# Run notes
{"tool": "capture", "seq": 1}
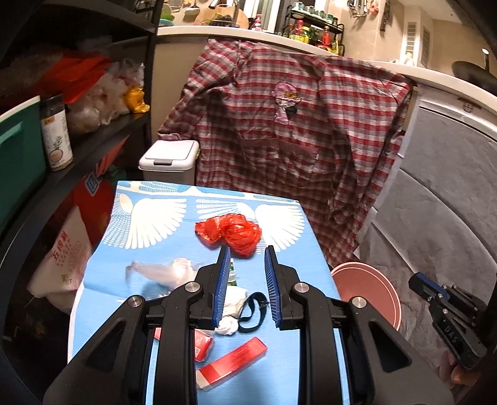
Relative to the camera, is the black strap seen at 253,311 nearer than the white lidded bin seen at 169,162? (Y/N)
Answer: Y
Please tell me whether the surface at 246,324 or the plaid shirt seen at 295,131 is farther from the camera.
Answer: plaid shirt seen at 295,131
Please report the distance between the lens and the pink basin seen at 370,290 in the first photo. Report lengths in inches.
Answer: 17.0
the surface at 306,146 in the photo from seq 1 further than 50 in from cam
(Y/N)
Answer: N
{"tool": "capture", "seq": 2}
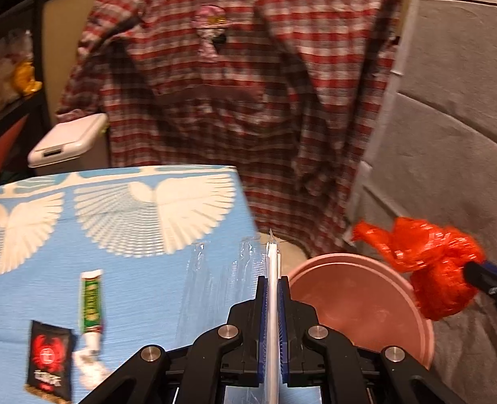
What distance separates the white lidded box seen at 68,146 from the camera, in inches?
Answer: 18.0
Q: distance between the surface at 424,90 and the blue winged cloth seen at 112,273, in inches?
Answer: 20.0
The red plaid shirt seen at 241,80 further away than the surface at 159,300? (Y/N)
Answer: Y
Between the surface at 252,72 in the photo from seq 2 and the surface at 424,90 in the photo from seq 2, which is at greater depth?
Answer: surface at 252,72 in the photo from seq 2
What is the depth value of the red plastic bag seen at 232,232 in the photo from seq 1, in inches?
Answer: 13.4
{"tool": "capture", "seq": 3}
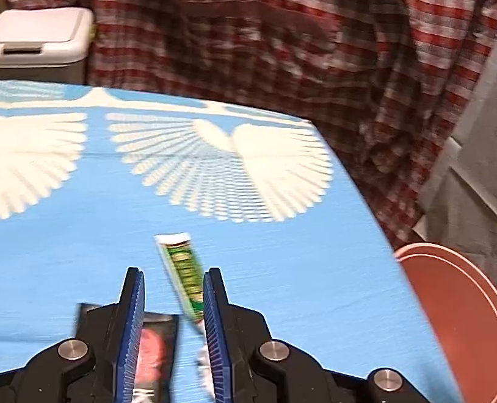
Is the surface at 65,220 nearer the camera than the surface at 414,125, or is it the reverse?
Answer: surface at 65,220
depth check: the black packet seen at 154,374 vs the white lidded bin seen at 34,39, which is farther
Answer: white lidded bin
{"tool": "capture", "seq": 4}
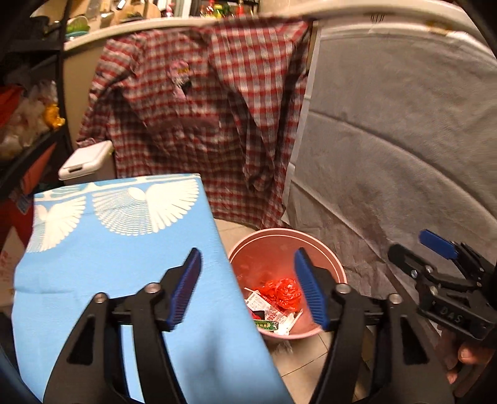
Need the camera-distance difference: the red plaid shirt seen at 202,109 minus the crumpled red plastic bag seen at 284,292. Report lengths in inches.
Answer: 4.6
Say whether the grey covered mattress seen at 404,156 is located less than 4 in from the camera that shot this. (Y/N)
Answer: N
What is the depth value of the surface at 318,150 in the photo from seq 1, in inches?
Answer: 24.2
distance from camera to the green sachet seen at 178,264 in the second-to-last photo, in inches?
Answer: 11.7
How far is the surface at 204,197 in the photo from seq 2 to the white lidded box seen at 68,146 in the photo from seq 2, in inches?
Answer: 15.1
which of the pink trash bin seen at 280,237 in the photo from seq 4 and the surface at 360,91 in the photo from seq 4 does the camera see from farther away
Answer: pink trash bin seen at 280,237 in the photo from seq 4
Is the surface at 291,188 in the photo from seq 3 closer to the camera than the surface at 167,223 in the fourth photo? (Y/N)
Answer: N
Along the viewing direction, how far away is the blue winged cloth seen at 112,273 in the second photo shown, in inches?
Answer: 10.3
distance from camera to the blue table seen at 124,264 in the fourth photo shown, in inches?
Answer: 10.3
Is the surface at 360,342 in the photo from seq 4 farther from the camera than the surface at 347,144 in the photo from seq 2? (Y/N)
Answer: N
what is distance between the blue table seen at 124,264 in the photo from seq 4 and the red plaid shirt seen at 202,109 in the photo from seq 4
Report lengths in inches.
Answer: 20.2
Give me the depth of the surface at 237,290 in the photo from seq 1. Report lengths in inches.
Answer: 10.7
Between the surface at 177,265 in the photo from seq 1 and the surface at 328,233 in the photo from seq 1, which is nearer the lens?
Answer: surface at 177,265 in the photo from seq 1
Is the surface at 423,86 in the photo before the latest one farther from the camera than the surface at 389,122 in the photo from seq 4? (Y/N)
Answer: Y
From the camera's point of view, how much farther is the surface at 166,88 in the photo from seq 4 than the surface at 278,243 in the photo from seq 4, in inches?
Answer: 3.9
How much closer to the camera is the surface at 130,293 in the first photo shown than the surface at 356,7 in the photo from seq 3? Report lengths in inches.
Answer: 12.7
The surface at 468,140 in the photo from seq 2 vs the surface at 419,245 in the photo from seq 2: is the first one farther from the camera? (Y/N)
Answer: Y
